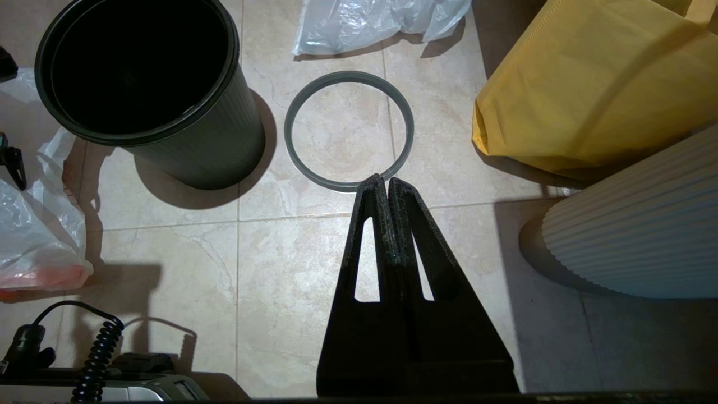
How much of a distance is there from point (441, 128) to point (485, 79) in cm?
14.9

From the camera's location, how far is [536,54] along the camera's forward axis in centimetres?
49.8

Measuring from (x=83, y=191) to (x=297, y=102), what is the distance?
0.444 metres

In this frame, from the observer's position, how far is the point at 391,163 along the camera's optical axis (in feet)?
2.329

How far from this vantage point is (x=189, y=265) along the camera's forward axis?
65.2cm

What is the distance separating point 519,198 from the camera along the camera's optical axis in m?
0.691

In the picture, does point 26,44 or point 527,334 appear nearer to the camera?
point 527,334

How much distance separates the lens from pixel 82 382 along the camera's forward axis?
0.351 meters

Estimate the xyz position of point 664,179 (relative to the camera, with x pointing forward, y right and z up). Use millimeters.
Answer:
(370, 314, 25)

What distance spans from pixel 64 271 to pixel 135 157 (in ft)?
0.816

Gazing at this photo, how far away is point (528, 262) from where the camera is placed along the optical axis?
659 millimetres

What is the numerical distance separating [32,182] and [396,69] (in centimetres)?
67.0

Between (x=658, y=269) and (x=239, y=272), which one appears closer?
(x=658, y=269)

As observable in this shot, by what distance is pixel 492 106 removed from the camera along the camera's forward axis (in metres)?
0.639

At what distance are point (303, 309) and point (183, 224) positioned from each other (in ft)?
0.905

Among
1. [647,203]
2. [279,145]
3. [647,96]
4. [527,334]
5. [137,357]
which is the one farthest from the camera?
[279,145]

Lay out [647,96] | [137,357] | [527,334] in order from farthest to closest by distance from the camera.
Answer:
[527,334] > [137,357] > [647,96]

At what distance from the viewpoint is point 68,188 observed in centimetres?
68.7

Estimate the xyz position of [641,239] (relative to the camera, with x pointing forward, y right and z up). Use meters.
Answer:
(0.408, 0.320, -0.041)

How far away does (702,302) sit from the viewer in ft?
2.142

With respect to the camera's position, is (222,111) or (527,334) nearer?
(222,111)

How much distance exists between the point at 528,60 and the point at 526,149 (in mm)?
148

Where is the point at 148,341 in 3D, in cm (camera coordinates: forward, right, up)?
(61.6, -36.5, -23.7)
